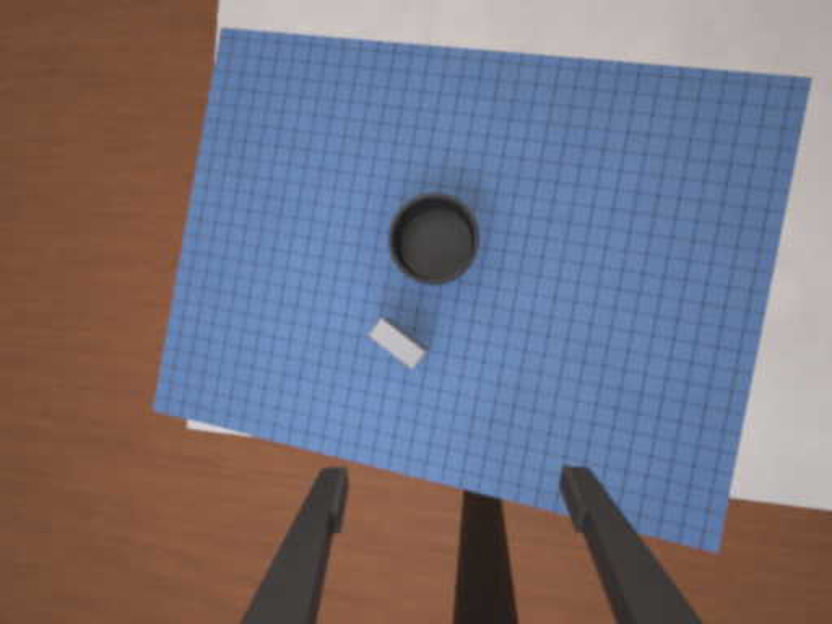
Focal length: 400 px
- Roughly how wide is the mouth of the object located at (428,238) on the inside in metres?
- approximately 0.074 m
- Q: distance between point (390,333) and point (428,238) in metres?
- approximately 0.101 m
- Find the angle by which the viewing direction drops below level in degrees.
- approximately 81 deg
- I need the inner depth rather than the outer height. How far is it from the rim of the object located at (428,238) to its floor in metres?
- approximately 0.028 m
